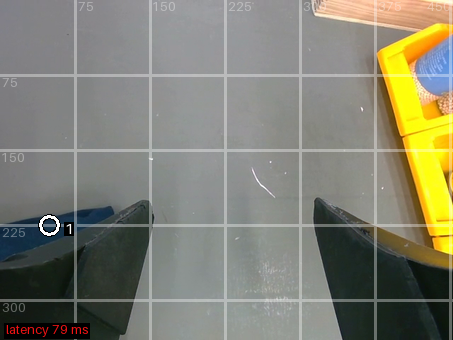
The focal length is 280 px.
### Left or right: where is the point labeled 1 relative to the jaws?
Left.

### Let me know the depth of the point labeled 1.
225 mm.

